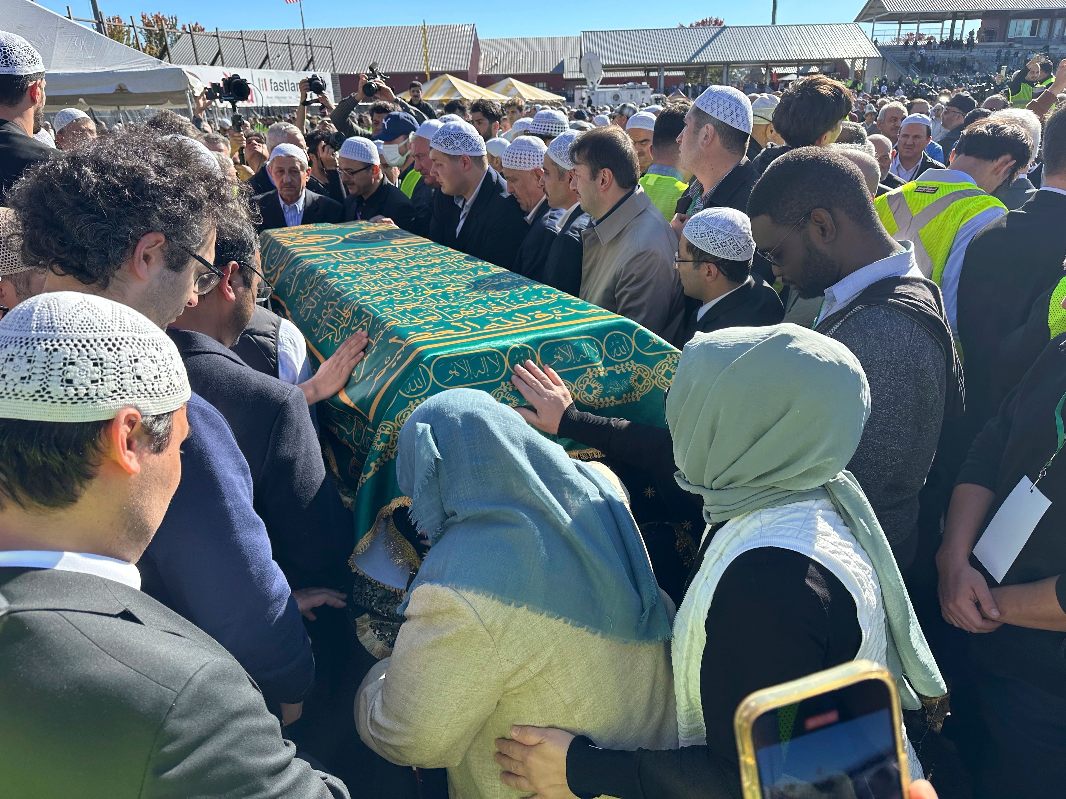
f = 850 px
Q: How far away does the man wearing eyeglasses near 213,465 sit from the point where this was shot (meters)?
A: about 1.23 meters
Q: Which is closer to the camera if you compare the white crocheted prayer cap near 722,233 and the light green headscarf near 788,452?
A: the light green headscarf
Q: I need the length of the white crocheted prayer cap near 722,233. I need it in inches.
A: about 7 inches
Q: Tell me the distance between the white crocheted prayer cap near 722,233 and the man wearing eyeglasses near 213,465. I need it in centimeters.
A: about 127 centimeters
